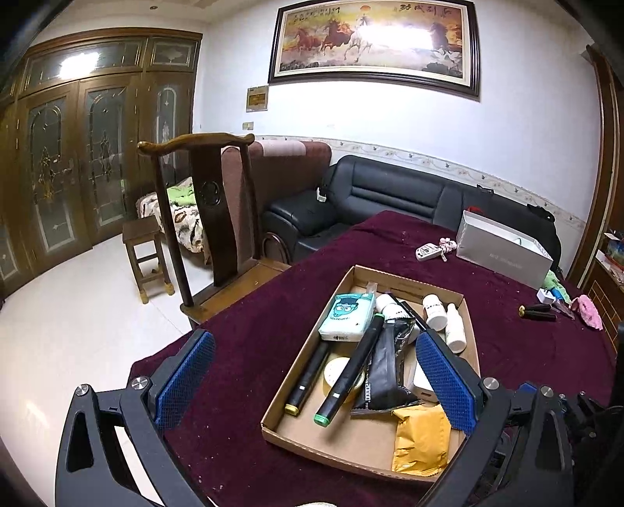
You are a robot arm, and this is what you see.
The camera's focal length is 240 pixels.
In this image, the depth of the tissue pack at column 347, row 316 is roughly 266 millimetres.
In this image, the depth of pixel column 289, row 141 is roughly 1366 millimetres.
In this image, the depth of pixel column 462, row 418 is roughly 56 millimetres.
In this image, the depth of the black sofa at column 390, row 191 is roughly 1453 millimetres.
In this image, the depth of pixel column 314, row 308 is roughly 332 millimetres.
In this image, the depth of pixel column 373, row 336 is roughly 236 millimetres.
